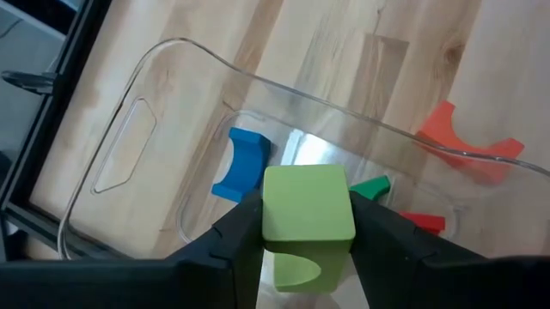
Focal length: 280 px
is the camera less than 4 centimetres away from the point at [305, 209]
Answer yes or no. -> no
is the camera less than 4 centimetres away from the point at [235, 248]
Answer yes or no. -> no
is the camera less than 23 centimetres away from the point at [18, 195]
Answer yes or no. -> no
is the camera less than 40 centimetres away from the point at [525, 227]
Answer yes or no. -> yes
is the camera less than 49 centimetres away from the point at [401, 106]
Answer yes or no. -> yes
